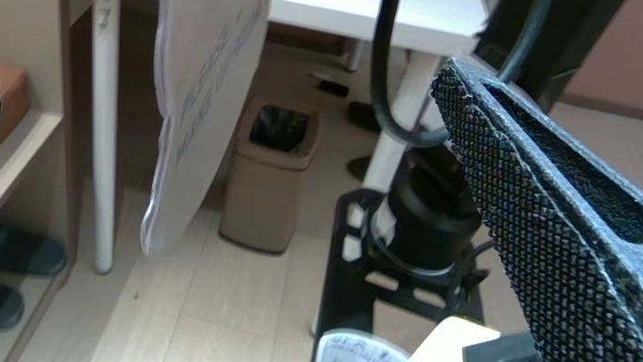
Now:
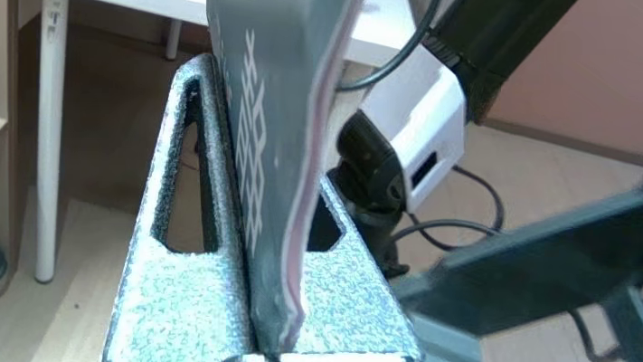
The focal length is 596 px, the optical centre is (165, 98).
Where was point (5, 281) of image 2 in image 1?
[66, 273]
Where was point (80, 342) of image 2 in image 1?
[141, 333]
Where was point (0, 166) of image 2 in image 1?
[57, 161]
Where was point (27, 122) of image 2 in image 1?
[82, 117]
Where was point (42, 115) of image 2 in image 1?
[97, 110]
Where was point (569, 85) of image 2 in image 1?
out of view
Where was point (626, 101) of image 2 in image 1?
out of view
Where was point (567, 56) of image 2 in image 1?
out of view
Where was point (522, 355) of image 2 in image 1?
hidden
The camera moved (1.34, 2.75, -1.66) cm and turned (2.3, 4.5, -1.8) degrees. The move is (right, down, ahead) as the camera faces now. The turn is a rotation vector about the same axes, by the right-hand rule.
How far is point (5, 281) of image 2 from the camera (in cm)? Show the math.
Match in image 1: (66, 273)
Lens distortion: small
Corrected for the turn = (66, 273) rotated by (-2.3, -4.5, 1.8) degrees = (10, 298)
Parallax in y = 298 − 281 = 17 px
Pixels from centre = 298 − 98 = 200 px
Depth = (focal length × move down − pixels from centre × move ahead) ÷ parallax = (596 × 2.75 − 200 × (-1.66)) ÷ 17 = (1639 − (-332)) ÷ 17 = 1971 ÷ 17 = 115.9 cm
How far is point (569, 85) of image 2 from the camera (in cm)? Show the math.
Match in image 1: out of view, so can't triangulate
Depth by eye ≈ 188.4 cm
